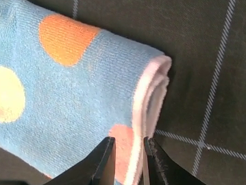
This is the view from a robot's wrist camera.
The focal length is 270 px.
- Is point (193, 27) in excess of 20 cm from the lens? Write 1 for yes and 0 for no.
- 0
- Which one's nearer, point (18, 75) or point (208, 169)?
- point (208, 169)
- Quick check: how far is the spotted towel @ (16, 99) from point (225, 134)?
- about 15.8 cm
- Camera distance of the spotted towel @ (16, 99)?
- about 21.6 cm
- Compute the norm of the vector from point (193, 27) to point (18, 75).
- about 13.4 cm
